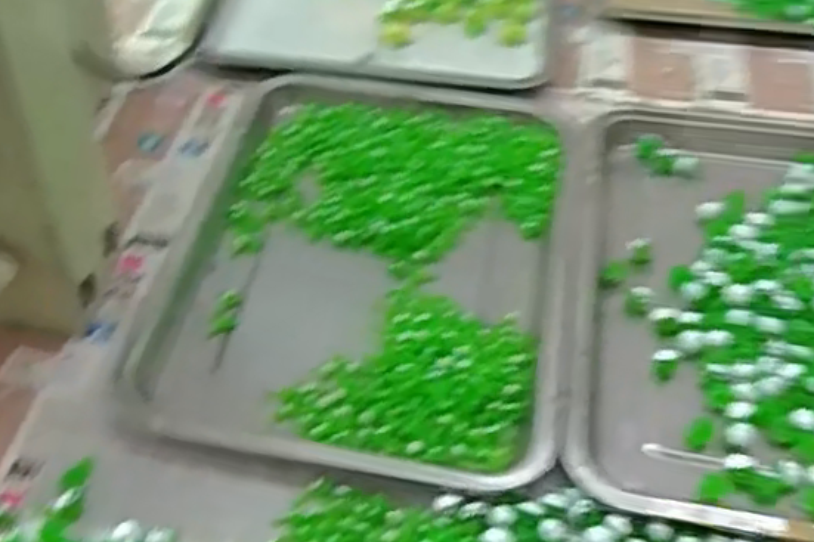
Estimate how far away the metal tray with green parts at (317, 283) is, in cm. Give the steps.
Edges: (130, 318), (565, 318)
Actual span ~ 30.2 cm
Span in the image = 565 - 130 = 435 px
Focal length ~ 930 px
Depth = focal length * actual span / span in the image = 930 * 30.2 / 435 = 64.6 cm
